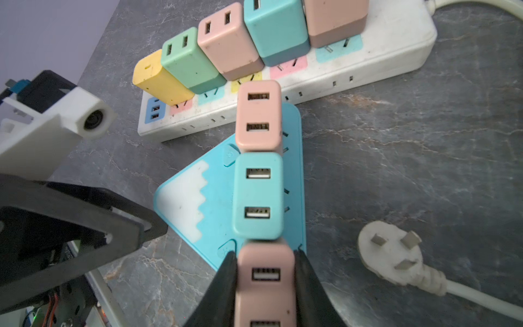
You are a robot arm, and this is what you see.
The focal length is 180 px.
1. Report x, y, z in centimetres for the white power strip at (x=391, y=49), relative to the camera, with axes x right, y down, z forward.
(9.3, -7.4, 13.2)
